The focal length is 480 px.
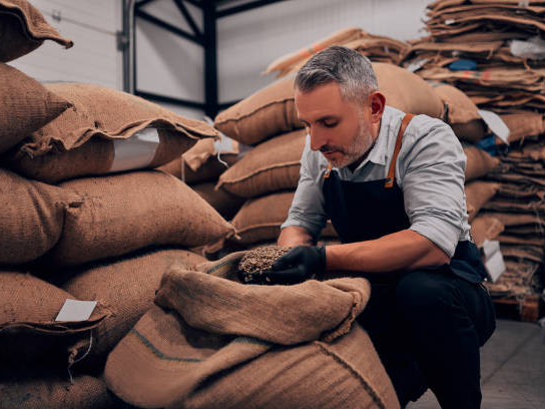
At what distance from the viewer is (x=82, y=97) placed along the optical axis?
146cm

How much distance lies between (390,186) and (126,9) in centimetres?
433

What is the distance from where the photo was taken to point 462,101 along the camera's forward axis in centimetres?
253

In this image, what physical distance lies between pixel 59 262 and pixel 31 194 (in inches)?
8.9

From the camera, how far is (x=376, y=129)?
1326 millimetres

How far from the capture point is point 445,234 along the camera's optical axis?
1151 millimetres

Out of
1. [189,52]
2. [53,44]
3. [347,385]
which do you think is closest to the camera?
[347,385]

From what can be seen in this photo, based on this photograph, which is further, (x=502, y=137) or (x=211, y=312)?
(x=502, y=137)

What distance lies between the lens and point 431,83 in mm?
2672

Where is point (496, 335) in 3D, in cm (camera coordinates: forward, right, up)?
(250, 115, -67)

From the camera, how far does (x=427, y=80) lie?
2.90m

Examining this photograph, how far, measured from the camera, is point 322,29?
5328mm

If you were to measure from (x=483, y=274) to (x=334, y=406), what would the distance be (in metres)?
0.69

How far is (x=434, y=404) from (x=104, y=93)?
4.77ft

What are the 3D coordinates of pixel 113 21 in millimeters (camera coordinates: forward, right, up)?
(4717, -1556, 1792)

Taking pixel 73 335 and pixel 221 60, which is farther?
pixel 221 60

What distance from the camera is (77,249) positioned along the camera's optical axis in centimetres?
131

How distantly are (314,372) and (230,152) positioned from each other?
198 centimetres

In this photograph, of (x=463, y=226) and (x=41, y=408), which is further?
(x=463, y=226)

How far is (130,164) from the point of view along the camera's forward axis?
1535 millimetres

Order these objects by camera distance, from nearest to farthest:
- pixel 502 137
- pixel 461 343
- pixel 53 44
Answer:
pixel 461 343 → pixel 502 137 → pixel 53 44

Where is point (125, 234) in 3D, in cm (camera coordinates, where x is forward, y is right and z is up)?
(141, -43, -9)

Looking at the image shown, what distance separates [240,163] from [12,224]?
140cm
